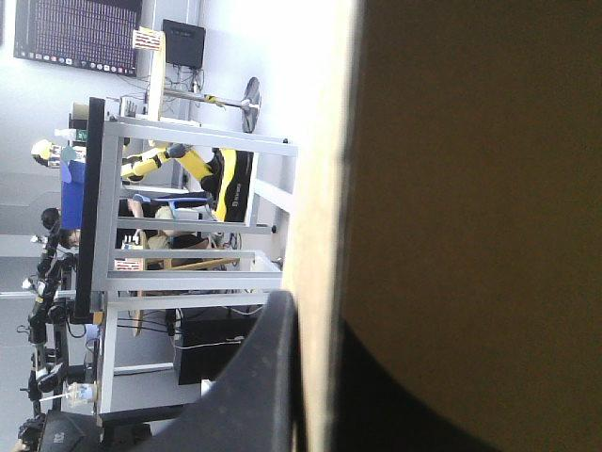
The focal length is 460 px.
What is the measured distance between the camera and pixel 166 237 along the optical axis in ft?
12.416

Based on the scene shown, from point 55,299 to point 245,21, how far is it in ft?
8.993

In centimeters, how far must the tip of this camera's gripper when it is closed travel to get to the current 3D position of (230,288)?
217.5

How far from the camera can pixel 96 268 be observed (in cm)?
184.6

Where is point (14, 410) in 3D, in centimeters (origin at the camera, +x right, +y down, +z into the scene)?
(-173.7, 127.5, 288.5)

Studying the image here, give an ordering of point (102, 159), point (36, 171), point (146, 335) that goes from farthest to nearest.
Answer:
point (36, 171) → point (146, 335) → point (102, 159)

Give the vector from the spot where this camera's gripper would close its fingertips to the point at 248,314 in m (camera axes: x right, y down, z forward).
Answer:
(-0.273, 0.597, 2.485)

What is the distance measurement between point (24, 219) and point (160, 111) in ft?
7.415

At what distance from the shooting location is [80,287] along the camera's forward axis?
1791 millimetres

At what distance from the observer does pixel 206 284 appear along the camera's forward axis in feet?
7.048

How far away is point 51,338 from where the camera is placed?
218.0 cm

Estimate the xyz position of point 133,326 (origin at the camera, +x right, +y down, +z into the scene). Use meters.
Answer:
(-1.201, 0.904, 3.425)

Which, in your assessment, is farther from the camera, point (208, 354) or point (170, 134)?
point (208, 354)

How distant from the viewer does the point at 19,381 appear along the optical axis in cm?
307.9

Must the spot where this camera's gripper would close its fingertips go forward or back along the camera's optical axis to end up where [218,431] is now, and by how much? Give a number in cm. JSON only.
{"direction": "back", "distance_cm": 5.7}

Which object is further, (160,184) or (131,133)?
(160,184)

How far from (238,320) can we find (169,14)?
3891 mm

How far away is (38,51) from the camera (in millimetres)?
4699

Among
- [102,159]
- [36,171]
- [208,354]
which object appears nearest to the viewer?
[102,159]

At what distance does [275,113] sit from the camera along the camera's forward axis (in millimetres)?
3174

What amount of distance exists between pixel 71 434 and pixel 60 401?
0.575 metres

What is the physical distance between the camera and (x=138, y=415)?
1.698 m

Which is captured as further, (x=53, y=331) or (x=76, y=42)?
(x=76, y=42)

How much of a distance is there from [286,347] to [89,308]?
198.1 centimetres

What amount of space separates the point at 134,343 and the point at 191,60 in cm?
319.8

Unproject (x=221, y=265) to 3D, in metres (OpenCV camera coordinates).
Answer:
(-0.585, 0.481, 3.587)

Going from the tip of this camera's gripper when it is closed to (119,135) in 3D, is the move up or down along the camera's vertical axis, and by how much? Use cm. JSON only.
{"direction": "up", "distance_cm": 28.9}
